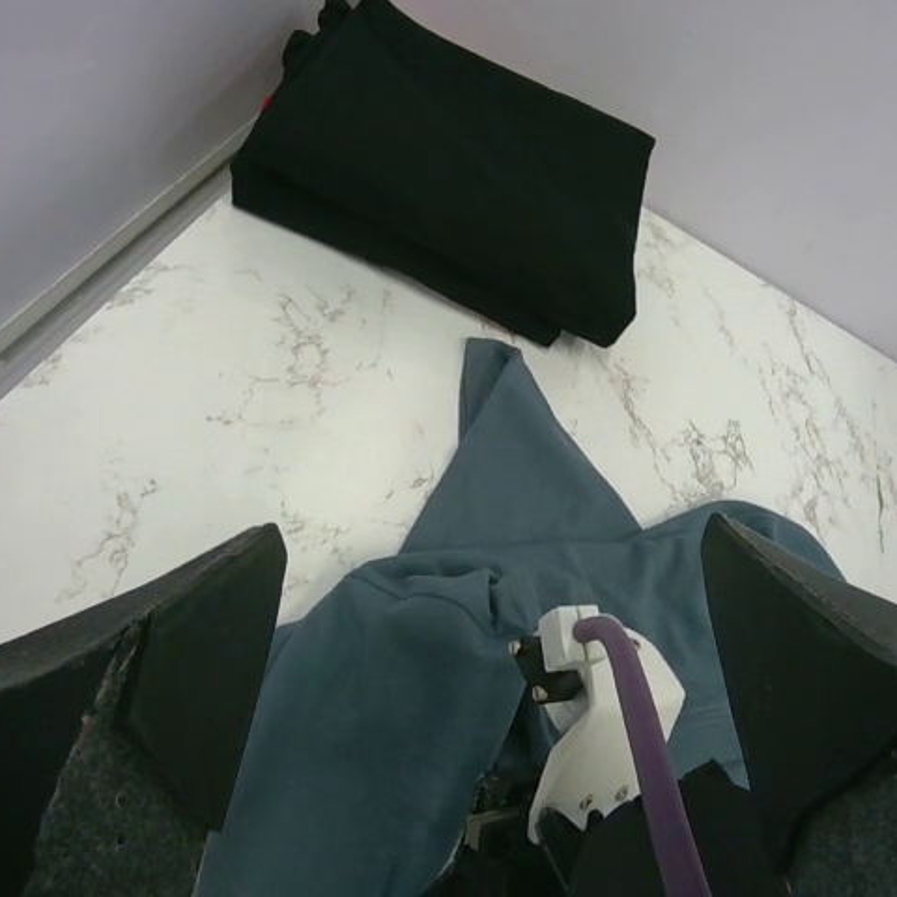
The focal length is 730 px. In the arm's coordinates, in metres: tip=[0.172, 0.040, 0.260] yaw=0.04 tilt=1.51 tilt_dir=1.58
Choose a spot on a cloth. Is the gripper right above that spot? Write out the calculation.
Cloth: at (398, 148)
Spot straight below the gripper: (279, 781)
Error right in the picture ≈ 0.002 m
Error up in the picture ≈ 0.390 m
Picture right, in the arm's axes = (cos(yaw), sin(yaw)) = (cos(0.04), sin(0.04)) = (0.999, 0.040)
Picture up, in the arm's axes = (-sin(yaw), cos(yaw)) = (-0.040, 0.999)
Move = error right × picture right + error up × picture up = 0.002 × (0.999, 0.040) + 0.390 × (-0.040, 0.999) = (-0.014, 0.390) m
Target = tip + move = (0.172, 0.040) + (-0.014, 0.390) = (0.158, 0.430) m
Distance to move = √((-0.014)² + 0.390²) = 0.390 m
Lined up (within 0.02 m)? 0.390 ≥ 0.02, so no
